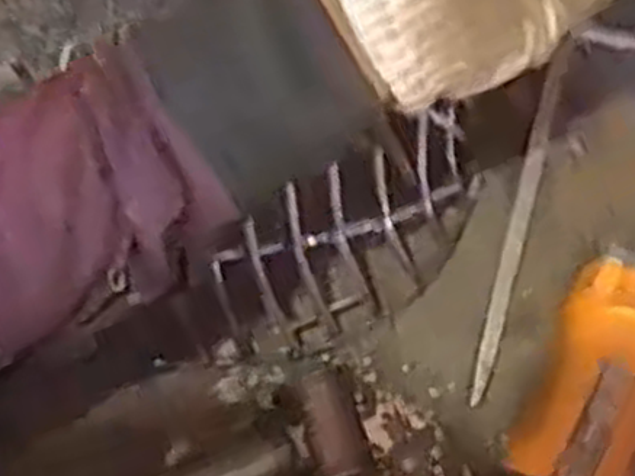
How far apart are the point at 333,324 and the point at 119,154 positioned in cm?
20.6

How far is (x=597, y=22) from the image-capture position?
1.787 feet

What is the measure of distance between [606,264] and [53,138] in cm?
23.9

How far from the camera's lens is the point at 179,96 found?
34.5cm

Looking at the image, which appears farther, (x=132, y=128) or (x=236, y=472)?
(x=236, y=472)

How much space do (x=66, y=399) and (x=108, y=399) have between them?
19 millimetres

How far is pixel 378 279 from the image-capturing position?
0.533 meters

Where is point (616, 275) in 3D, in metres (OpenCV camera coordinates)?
(0.132, 0.017, 0.451)

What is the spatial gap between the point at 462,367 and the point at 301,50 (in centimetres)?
22.2

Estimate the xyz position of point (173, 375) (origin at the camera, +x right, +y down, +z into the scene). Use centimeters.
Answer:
(-6.8, 6.6, 52.2)

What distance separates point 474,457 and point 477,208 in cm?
12.8

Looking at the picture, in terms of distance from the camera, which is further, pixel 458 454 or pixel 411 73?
pixel 458 454

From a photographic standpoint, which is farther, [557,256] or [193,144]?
[557,256]

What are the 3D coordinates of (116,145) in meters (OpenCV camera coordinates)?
(-0.062, -0.029, 0.342)

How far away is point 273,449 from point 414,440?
6.8 centimetres

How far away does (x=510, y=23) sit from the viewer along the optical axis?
35.9 cm

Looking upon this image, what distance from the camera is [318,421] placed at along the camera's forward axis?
47.7cm

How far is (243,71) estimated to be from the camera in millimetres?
347

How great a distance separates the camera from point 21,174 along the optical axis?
14.23 inches

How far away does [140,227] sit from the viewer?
35.2 cm

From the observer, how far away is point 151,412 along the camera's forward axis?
1.703 ft
